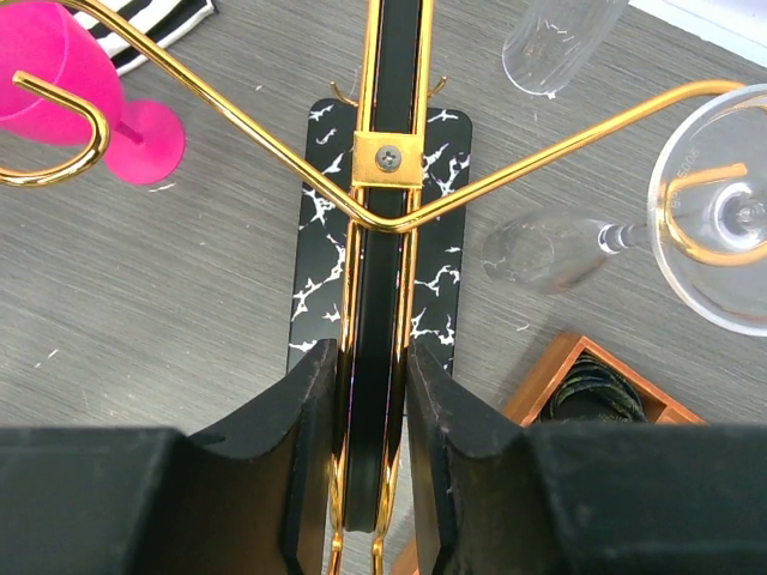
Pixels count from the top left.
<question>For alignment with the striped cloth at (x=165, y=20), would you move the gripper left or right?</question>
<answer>Left, no doubt.</answer>
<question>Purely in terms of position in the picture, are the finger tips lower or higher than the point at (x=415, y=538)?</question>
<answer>The finger tips are higher in the picture.</answer>
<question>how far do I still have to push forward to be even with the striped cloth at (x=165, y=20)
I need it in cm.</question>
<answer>Looks like 35.3cm.</answer>
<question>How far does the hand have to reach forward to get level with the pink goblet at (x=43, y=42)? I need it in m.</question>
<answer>0.206m along the approach axis.</answer>
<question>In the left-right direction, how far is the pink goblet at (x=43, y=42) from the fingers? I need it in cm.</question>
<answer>Roughly 19.4cm to the left.</answer>
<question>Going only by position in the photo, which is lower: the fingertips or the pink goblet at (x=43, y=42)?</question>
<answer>In the photo, the fingertips appear lower than the pink goblet at (x=43, y=42).</answer>
